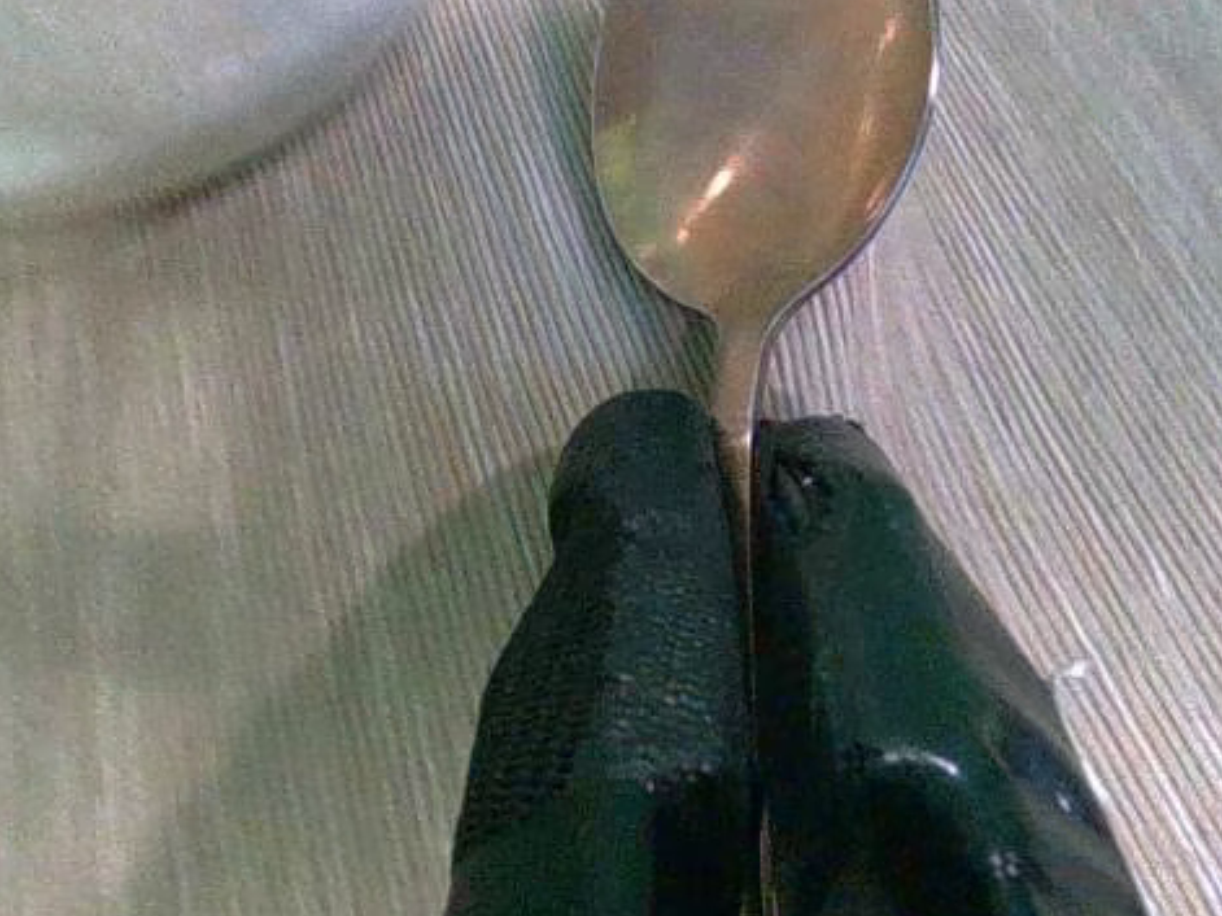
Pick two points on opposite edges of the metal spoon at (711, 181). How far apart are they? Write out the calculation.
Real size ≈ 3.1 cm
Endpoints: (592, 149), (875, 225)
Apparent size = √((875 - 592)² + (225 - 149)²) = 293 px
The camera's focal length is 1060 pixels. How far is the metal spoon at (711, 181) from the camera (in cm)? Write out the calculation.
Depth = focal length · real size / apparent size = 1060 · 3.1 / 293 = 11.2 cm
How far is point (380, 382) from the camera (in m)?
0.123
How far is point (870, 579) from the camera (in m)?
0.066
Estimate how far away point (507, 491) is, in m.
0.116
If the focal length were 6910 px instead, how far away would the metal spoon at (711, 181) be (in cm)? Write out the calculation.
Depth = focal length · real size / apparent size = 6910 · 3.1 / 293 = 73.1 cm
